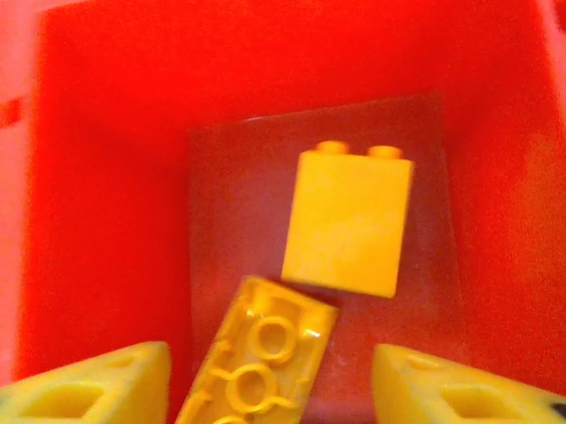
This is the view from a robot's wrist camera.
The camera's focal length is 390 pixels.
> For the next grasp on the small orange-yellow studded plastic brick at x=351, y=197, shift left or shift right?
[1] left
[2] right
[2]
> What's the approach distance from the fingertips to the small orange-yellow studded plastic brick at x=351, y=197?
[1] 2 cm
[2] 4 cm
[2]
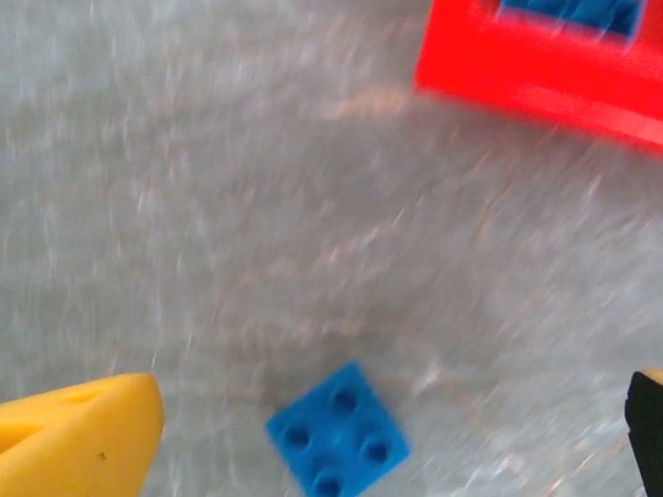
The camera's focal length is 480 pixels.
> For the next grasp on the smooth-sided blue plastic brick at x=336, y=437, shift left or shift right?
[1] left
[2] right
[1]
> What's the approach distance from the fingertips to the smooth-sided blue plastic brick at x=336, y=437?
[1] 3 cm
[2] 11 cm
[3] 6 cm
[4] 1 cm
[1]
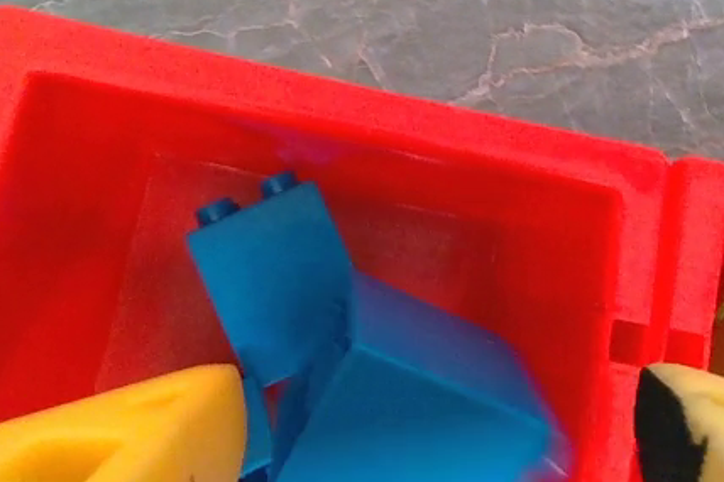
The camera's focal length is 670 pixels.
> For the next grasp on the smooth-sided blue plastic brick at x=273, y=262, shift left or shift right?
[1] right
[2] left
[2]
> What's the approach distance from the fingertips to the smooth-sided blue plastic brick at x=273, y=262?
[1] 3 cm
[2] 5 cm
[2]
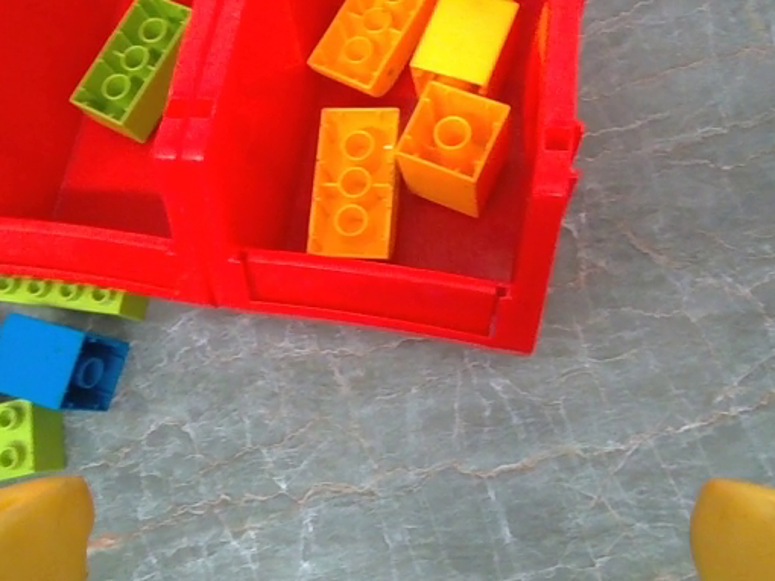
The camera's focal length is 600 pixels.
> For the next grasp on the orange-yellow studded plastic brick at x=353, y=189, shift left or shift right?
[1] right
[2] left
[2]
> What's the approach distance from the fingertips to the orange-yellow studded plastic brick at x=353, y=189?
[1] 17 cm
[2] 24 cm
[1]
